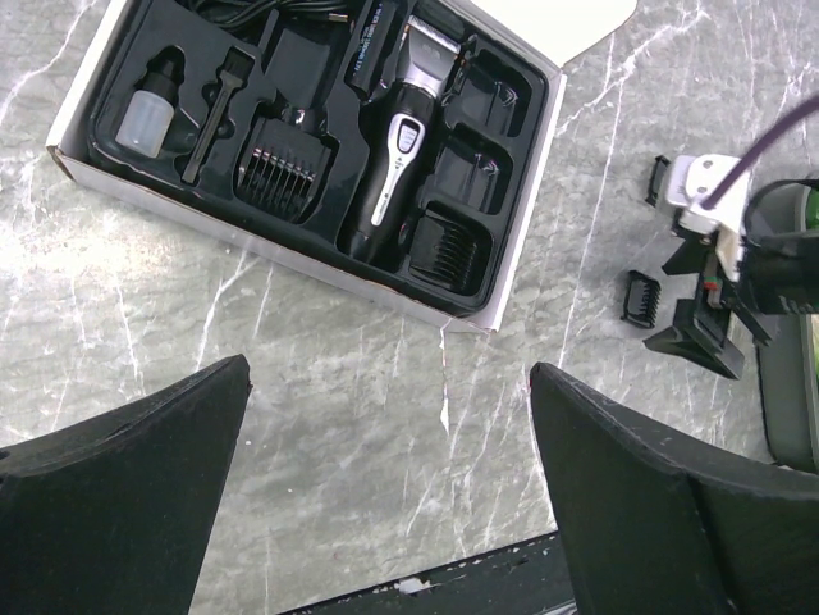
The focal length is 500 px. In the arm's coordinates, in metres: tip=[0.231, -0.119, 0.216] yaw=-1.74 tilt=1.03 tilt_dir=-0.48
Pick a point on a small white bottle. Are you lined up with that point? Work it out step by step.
Small white bottle: at (146, 122)
Spot straight below the gripper: (260, 357)
Gap right in the image ≈ -0.074 m
Gap up in the image ≈ 0.123 m
Image right, in the arm's axes = (cos(yaw), sin(yaw)) = (cos(-1.74), sin(-1.74)) = (-0.168, -0.986)
Image up, in the arm's axes = (-sin(yaw), cos(yaw)) = (0.986, -0.168)
Move = gap right * image right + gap up * image up = -0.074 * (-0.168, -0.986) + 0.123 * (0.986, -0.168) = (0.134, 0.052) m
New position = tip + move = (0.231, -0.119) + (0.134, 0.052) = (0.365, -0.067) m
Length of the move = sqrt(0.134^2 + 0.052^2) = 0.144 m
Lined up (within 0.02 m)? 0.144 >= 0.02, so no
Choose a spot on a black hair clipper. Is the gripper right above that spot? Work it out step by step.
Black hair clipper: at (428, 57)
Spot straight below the gripper: (260, 357)
Gap right in the image ≈ 0.094 m
Gap up in the image ≈ 0.208 m
Image right, in the arm's axes = (cos(yaw), sin(yaw)) = (cos(-1.74), sin(-1.74)) = (-0.168, -0.986)
Image up, in the arm's axes = (-sin(yaw), cos(yaw)) = (0.986, -0.168)
Move = gap right * image right + gap up * image up = 0.094 * (-0.168, -0.986) + 0.208 * (0.986, -0.168) = (0.189, -0.128) m
New position = tip + move = (0.231, -0.119) + (0.189, -0.128) = (0.420, -0.247) m
Length of the move = sqrt(0.189^2 + (-0.128)^2) = 0.228 m
Lined up (within 0.02 m)? 0.228 >= 0.02, so no
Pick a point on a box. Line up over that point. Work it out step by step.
Box: at (547, 39)
Spot straight below the gripper: (260, 357)
Gap right in the image ≈ 0.180 m
Gap up in the image ≈ 0.233 m
Image right, in the arm's axes = (cos(yaw), sin(yaw)) = (cos(-1.74), sin(-1.74)) = (-0.168, -0.986)
Image up, in the arm's axes = (-sin(yaw), cos(yaw)) = (0.986, -0.168)
Move = gap right * image right + gap up * image up = 0.180 * (-0.168, -0.986) + 0.233 * (0.986, -0.168) = (0.199, -0.217) m
New position = tip + move = (0.231, -0.119) + (0.199, -0.217) = (0.430, -0.336) m
Length of the move = sqrt(0.199^2 + (-0.217)^2) = 0.294 m
Lined up to begin with (within 0.02 m)? 0.294 >= 0.02, so no
